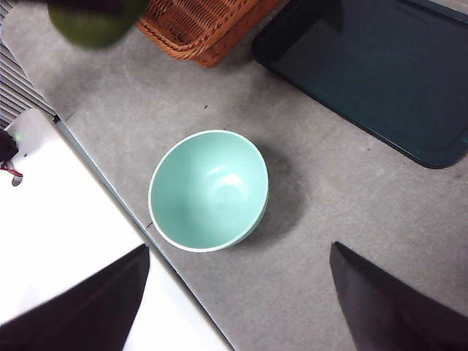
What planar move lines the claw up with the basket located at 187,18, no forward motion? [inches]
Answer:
left by 2.9 and up by 4.3
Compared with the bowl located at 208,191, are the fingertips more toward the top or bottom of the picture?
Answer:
bottom
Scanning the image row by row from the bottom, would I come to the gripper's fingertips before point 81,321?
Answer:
nope
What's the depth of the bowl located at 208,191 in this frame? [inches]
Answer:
14.2
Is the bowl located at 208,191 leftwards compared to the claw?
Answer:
yep
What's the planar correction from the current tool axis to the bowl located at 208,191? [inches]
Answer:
left by 1.4 and down by 3.0
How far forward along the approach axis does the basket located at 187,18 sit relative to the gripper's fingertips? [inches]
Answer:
16.2
